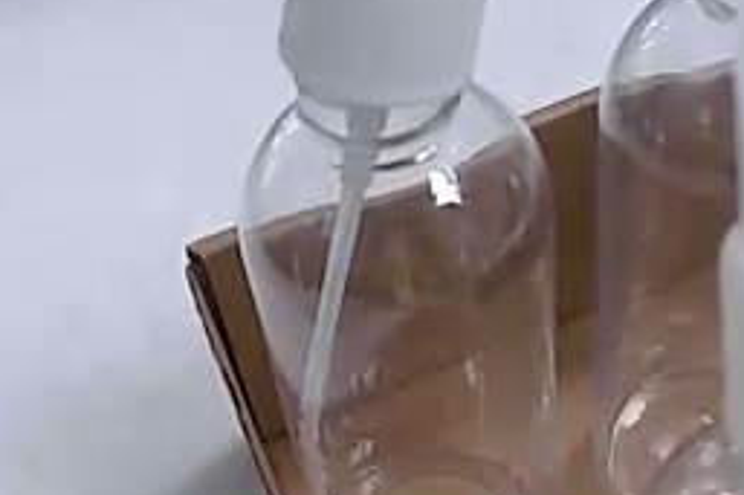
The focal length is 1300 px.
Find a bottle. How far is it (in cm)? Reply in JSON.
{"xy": [398, 218], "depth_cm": 15.9}
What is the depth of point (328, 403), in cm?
18.4
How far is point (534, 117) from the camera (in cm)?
23.2
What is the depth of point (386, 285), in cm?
16.4
